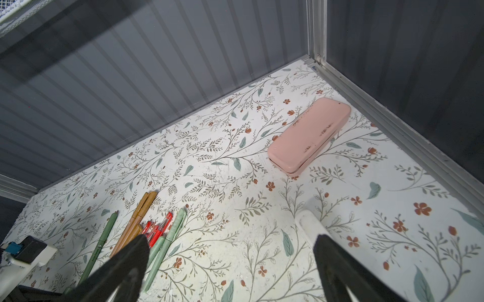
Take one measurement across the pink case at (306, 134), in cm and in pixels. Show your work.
Real span ≈ 16.6 cm
Edges: (277, 166), (339, 101)
Span in the image = √((339 - 277)² + (166 - 101)²) = 90 px
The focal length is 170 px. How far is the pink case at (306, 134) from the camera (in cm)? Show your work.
Distance from the camera = focal length × real span / span in the image = 170 × 16.6 / 90 = 31.4 cm
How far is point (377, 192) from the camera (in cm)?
24.5
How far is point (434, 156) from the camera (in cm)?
26.0
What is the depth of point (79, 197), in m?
0.54
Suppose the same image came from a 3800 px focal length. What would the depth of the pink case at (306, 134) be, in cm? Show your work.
Distance from the camera = focal length × real span / span in the image = 3800 × 16.6 / 90 = 700.9 cm
